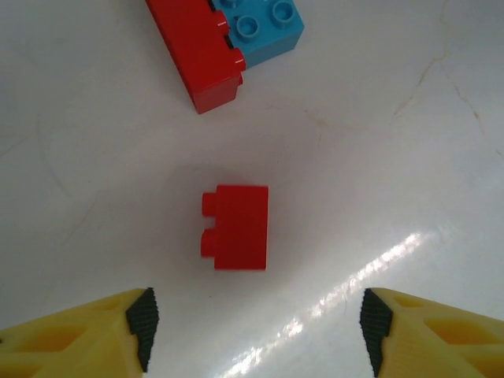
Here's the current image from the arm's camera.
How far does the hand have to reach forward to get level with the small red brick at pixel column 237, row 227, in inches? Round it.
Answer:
Around 1 inch forward.
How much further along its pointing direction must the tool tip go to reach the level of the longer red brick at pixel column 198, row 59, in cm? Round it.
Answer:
Close to 5 centimeters.
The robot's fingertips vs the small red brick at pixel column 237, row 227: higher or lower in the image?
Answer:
The robot's fingertips are lower in the image.
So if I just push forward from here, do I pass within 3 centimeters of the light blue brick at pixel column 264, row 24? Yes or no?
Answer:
No.
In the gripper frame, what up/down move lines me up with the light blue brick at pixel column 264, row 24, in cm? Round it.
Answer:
The up/down offset of the light blue brick at pixel column 264, row 24 from the tool axis, in the gripper's frame, is 8 centimeters up.
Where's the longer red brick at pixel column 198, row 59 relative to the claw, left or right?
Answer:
My answer: left.
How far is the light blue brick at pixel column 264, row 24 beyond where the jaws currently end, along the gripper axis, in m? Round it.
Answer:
Approx. 0.07 meters.
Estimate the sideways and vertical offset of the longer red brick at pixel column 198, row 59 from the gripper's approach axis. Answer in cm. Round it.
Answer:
Move 2 centimeters to the left and 7 centimeters up.
